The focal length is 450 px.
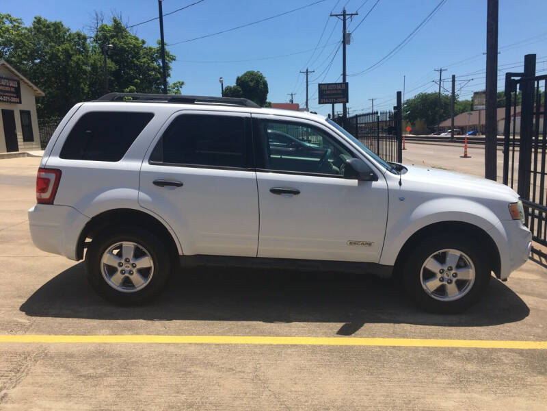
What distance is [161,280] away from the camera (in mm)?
4320

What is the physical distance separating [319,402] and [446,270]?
1957 mm

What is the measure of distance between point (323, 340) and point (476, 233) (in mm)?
1790

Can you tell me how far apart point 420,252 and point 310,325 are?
4.01 feet

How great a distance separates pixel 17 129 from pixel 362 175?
2774 cm

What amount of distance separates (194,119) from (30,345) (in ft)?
7.94

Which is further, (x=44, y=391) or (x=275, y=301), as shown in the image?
(x=275, y=301)

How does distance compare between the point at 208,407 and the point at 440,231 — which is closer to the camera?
the point at 208,407

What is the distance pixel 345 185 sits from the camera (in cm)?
415

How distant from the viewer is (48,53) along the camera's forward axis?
3512cm

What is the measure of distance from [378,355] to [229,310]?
4.99 feet

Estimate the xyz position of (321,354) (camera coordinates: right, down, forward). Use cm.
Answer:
(39, 119, 358)

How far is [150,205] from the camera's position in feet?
13.7

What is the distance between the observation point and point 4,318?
4.16 m

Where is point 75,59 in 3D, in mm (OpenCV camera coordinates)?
(-15505, -11381, 35000)

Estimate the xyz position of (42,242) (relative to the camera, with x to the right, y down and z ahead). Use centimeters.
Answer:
(-222, 35, 430)

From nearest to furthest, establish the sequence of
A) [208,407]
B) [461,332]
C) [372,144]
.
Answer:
[208,407]
[461,332]
[372,144]

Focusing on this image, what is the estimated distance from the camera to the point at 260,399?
9.86ft

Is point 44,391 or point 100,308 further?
point 100,308

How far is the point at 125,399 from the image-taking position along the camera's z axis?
2977 millimetres

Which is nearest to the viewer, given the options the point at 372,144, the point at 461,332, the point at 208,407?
the point at 208,407

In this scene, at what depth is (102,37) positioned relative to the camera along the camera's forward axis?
139 ft

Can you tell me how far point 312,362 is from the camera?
3467 mm
